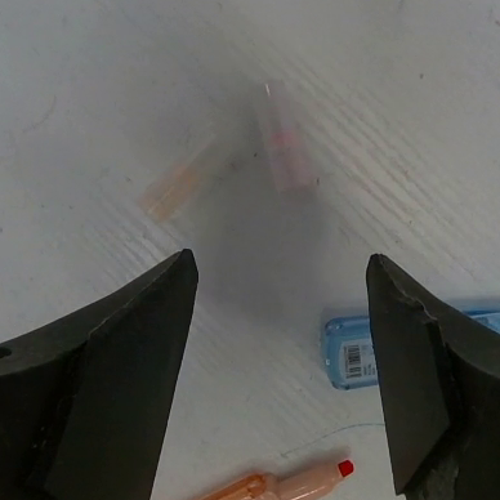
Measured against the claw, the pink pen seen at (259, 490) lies left.
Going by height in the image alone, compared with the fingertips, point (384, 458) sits lower.
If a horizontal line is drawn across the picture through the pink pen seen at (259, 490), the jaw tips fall above it.
